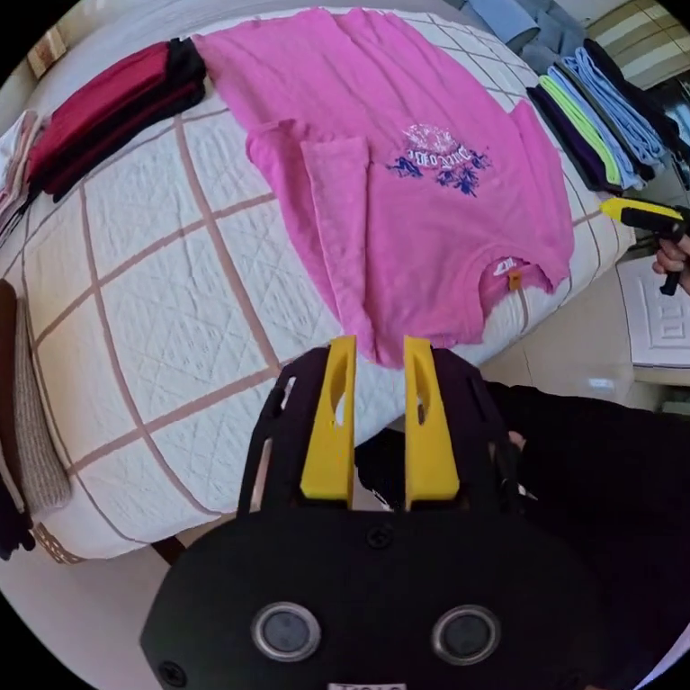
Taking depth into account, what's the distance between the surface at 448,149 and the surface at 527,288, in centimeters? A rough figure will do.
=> 28 cm.
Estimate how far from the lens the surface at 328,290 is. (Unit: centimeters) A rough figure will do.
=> 30 cm.
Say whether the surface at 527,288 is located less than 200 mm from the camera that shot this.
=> No.
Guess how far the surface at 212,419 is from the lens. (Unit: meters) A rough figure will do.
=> 0.28 m.
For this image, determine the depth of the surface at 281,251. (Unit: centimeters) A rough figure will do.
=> 30 cm.
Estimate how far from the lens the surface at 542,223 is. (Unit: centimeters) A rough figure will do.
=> 37 cm.
